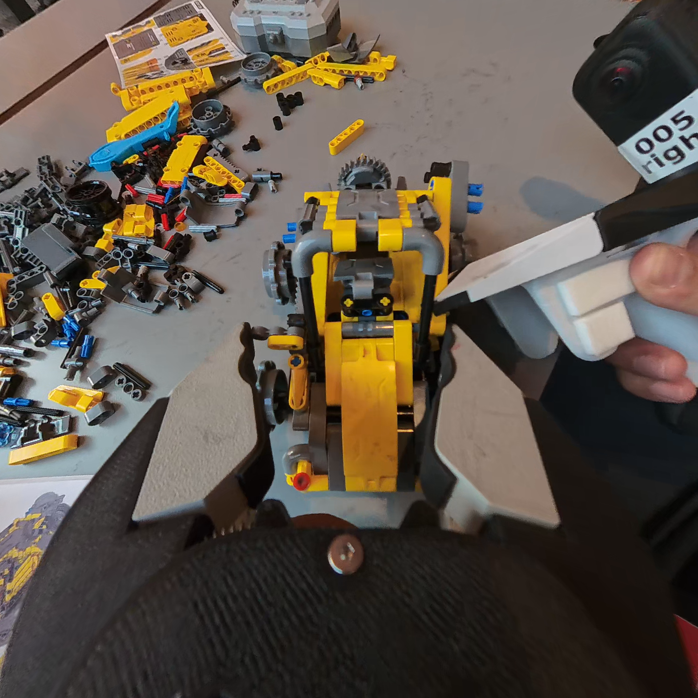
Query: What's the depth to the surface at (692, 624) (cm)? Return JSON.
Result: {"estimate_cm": 16.2}
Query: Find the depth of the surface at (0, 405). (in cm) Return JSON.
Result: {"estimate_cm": 19.3}
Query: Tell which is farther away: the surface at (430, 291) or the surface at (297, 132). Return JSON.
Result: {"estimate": "surface at (297, 132)"}
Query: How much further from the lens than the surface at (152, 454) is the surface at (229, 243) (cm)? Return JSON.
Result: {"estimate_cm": 16.1}
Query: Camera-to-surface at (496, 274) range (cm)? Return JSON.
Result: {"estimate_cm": 11.9}
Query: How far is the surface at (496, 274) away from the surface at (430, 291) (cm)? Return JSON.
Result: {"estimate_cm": 3.0}
